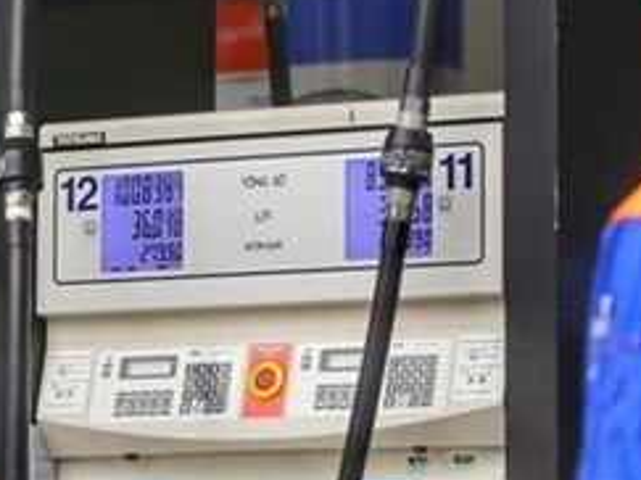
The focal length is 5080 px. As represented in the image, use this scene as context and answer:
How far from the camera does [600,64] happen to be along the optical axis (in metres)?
8.48

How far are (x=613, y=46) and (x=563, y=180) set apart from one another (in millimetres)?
401

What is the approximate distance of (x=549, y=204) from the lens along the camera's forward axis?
820 centimetres

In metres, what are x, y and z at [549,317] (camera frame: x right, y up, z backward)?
(0.37, -0.13, -8.18)

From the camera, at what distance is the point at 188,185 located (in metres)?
8.72

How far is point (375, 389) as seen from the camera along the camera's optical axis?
26.0 feet

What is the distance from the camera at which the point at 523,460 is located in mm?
8193

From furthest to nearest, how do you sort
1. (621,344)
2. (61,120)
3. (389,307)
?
1. (61,120)
2. (389,307)
3. (621,344)

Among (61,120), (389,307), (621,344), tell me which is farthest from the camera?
(61,120)

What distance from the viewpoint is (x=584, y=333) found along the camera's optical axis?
27.5 ft

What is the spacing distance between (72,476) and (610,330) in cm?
405

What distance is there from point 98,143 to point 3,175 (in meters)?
0.43

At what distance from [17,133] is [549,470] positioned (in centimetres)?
109

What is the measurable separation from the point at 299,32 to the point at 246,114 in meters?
2.54

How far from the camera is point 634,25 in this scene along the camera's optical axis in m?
8.66

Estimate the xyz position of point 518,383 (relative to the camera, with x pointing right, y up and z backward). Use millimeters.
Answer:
(319, -232, -8202)

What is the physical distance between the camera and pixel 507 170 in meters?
8.29

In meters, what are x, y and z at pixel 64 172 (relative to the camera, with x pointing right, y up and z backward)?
(-0.45, 0.12, -8.94)

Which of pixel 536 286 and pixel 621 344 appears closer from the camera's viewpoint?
pixel 621 344

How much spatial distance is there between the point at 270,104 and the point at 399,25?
1.37 metres

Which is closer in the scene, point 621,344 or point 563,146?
point 621,344

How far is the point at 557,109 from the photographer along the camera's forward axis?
824 centimetres
